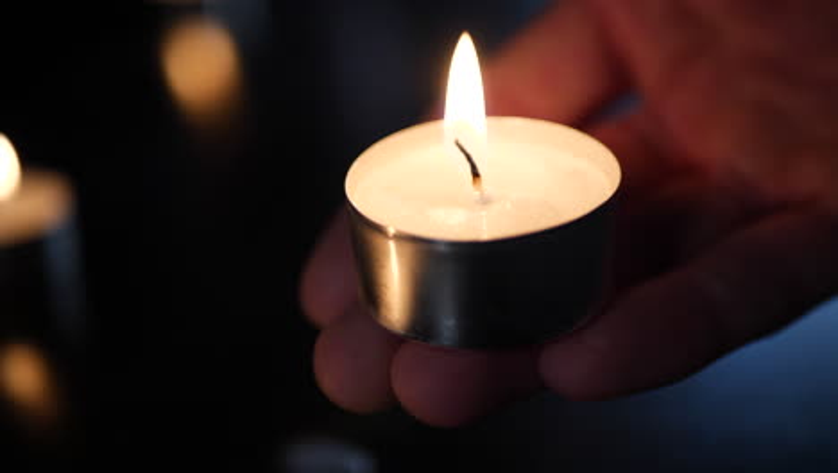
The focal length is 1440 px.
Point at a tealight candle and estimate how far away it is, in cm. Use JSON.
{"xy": [482, 223], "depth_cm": 19.8}
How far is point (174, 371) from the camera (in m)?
0.257
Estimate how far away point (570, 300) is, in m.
0.193
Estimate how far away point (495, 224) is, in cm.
19.7
